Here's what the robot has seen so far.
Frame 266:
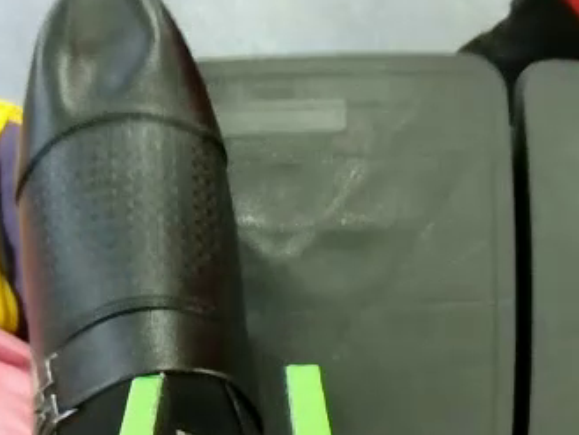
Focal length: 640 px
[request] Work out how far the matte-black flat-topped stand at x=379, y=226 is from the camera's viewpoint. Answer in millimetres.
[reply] Approximately 272 mm.
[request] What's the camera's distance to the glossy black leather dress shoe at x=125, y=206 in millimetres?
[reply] Approximately 209 mm.
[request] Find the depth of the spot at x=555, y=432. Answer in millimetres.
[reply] Approximately 281 mm.
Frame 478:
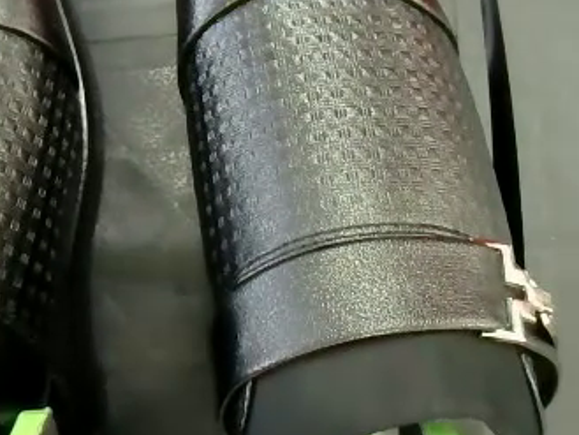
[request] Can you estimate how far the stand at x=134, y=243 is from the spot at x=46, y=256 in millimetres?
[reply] Approximately 50 mm.
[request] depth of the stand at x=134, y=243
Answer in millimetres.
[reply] Approximately 206 mm.
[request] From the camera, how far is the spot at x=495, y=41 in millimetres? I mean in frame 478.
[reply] Approximately 212 mm.
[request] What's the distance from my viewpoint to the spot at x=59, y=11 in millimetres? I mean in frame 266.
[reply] Approximately 246 mm.
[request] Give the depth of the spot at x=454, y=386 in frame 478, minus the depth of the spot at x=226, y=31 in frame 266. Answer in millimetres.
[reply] -1323 mm.
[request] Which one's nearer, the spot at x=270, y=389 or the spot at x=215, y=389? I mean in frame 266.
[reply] The spot at x=215, y=389.
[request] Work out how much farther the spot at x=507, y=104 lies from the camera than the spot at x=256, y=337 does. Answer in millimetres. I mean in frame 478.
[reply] Approximately 83 mm.
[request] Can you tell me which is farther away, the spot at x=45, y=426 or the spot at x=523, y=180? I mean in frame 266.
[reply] The spot at x=523, y=180.
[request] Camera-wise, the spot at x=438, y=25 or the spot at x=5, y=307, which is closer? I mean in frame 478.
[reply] The spot at x=5, y=307.
